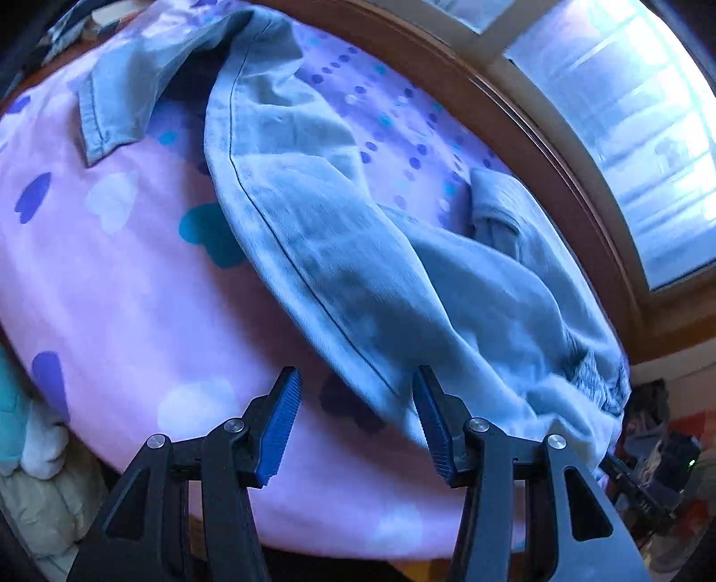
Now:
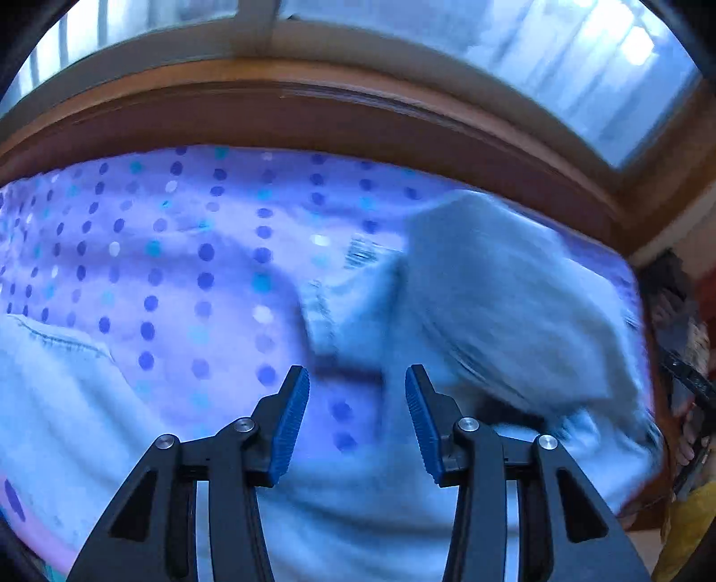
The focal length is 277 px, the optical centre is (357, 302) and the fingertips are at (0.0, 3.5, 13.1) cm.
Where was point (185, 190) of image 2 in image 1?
[414, 109]
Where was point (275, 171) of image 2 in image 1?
[466, 141]
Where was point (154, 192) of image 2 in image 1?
[389, 93]
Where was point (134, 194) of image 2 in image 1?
[373, 83]
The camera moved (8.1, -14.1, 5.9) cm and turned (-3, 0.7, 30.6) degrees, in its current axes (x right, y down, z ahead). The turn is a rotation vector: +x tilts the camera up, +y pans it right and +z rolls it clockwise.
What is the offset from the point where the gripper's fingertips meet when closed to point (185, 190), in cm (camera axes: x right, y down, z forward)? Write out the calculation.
Match in image 1: (414, 109)
Lens distortion: too large to triangulate
Depth by eye ≈ 18.4 cm
Right of the camera ≈ -14.2 cm
Down from the camera ≈ -9.3 cm
From the fingertips = (right, down, depth) - fingertips = (-14.2, -9.3, 18.4) - (0.0, 3.5, 13.1) = (-14.2, -12.8, 5.3) cm
Would closing now pinch that exact spot? no
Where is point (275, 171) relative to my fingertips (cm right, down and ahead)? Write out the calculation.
Match in image 1: (466, 141)
Lens distortion: too large to triangulate
Depth by eye ≈ 21.4 cm
Right of the camera ≈ -7.0 cm
Down from the camera ≈ -11.4 cm
From the fingertips = (right, down, depth) - fingertips = (-7.0, -11.4, 21.4) - (0.0, 3.5, 13.1) = (-7.0, -14.9, 8.3) cm
Would closing now pinch that exact spot? no
